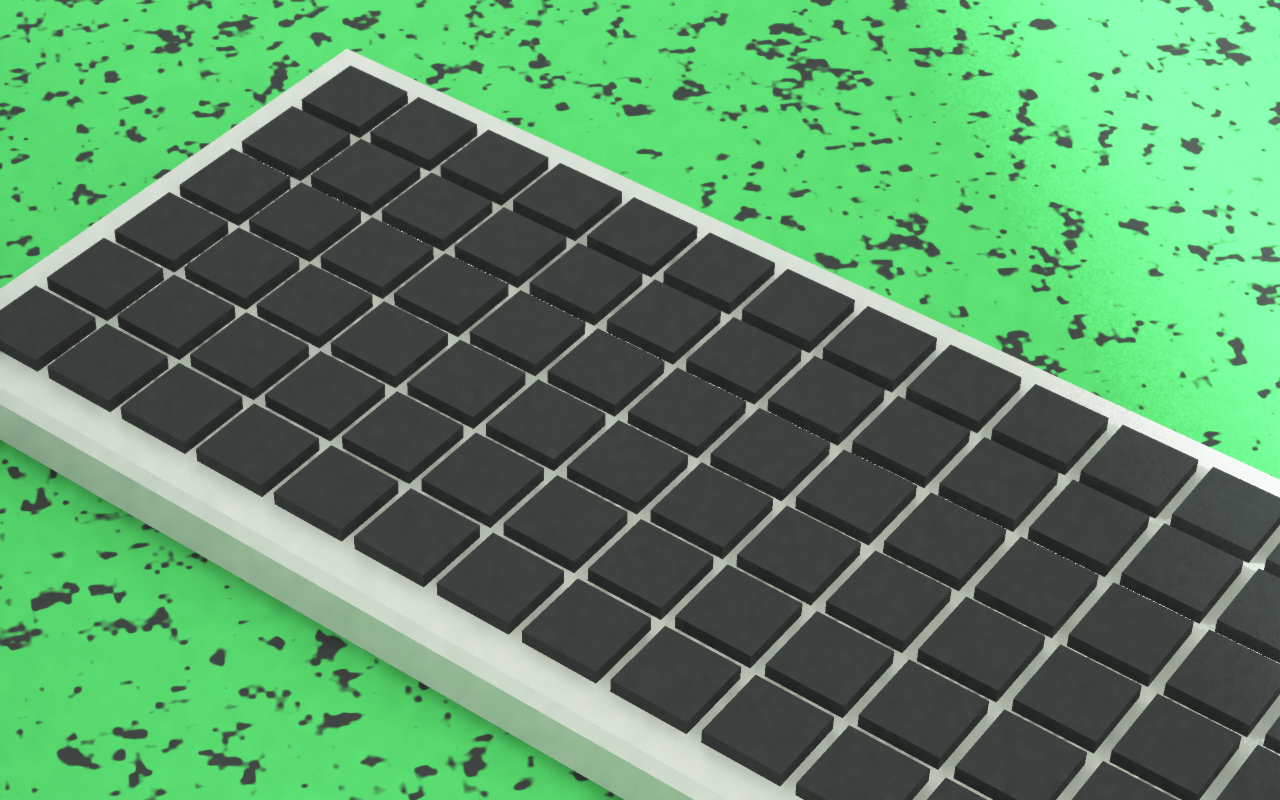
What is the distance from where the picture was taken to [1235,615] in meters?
0.502

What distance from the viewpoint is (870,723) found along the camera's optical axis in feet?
1.580

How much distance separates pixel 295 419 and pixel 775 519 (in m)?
0.093

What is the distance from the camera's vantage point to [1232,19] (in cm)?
67.2

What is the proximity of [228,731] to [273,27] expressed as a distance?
0.216 meters

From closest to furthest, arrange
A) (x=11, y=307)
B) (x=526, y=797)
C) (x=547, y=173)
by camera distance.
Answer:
1. (x=526, y=797)
2. (x=11, y=307)
3. (x=547, y=173)

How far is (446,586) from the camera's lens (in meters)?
0.502

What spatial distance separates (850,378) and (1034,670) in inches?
3.06

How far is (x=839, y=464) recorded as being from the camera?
0.528 m

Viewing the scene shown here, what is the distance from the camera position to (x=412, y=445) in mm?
529

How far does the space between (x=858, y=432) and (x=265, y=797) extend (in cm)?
13.2

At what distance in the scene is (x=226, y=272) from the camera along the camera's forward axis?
1.855ft

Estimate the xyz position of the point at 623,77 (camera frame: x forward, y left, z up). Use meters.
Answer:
(0.648, 0.004, 0.073)

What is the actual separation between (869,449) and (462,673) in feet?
0.296

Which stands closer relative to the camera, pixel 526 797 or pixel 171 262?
pixel 526 797

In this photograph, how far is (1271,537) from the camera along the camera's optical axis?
521 mm

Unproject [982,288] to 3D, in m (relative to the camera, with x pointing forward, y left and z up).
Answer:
(0.595, -0.071, 0.023)

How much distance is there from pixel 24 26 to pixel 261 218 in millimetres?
113

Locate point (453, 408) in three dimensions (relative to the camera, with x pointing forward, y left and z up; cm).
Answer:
(53.8, 3.5, -0.2)

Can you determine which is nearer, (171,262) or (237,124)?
(171,262)

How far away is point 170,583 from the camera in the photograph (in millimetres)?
525

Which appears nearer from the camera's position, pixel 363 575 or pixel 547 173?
pixel 363 575

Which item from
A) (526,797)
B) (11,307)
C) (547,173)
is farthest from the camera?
(547,173)
